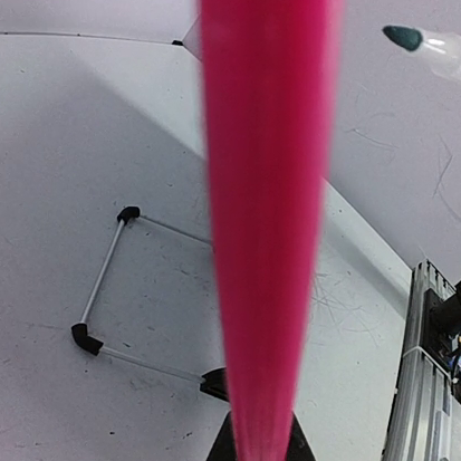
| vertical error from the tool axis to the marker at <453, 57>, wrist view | 90mm up. |
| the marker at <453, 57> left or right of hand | Right. |
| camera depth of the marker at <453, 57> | 52mm. |
